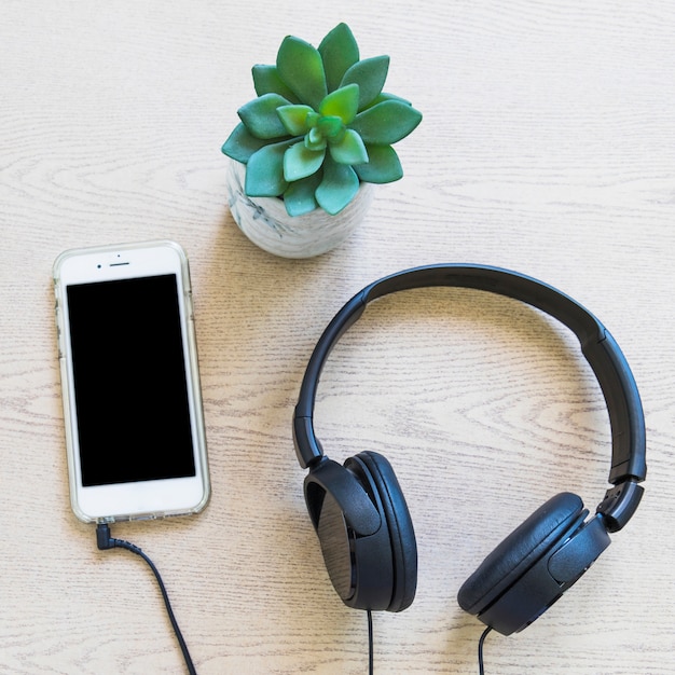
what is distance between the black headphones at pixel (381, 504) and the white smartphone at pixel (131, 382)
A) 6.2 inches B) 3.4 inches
A
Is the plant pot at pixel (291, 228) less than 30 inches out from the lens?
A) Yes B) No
A
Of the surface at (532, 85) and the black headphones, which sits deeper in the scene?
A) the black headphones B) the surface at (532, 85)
B
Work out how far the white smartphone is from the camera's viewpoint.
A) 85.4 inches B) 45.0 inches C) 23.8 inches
C
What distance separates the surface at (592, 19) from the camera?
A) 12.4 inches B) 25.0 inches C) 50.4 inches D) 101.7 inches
B
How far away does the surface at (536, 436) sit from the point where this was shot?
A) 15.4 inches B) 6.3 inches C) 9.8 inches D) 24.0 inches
D
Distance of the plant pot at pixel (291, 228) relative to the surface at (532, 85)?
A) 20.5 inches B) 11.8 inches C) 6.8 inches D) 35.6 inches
C
